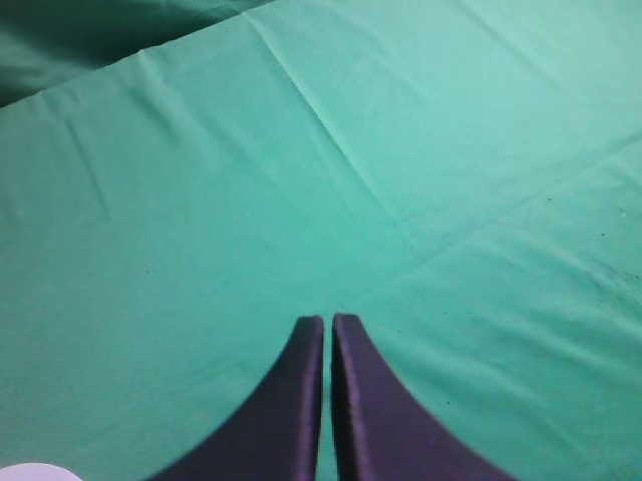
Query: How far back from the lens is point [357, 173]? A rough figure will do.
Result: approximately 476 mm
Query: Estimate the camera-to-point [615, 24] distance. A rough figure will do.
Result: approximately 560 mm
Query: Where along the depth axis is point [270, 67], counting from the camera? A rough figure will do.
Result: approximately 542 mm
